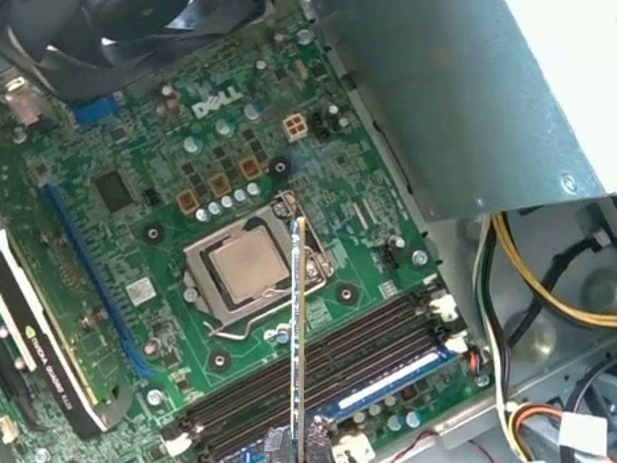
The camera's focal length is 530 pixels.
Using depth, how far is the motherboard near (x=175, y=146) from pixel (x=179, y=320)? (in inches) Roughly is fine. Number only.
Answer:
4
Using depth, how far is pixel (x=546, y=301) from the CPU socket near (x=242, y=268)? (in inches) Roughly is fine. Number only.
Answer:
6
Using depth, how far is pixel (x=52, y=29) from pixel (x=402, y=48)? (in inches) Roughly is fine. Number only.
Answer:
5
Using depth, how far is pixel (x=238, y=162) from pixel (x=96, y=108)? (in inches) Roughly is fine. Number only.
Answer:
3
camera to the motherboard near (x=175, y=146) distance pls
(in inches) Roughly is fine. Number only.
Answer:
11
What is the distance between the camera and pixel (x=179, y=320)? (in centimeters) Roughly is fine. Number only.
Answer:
27
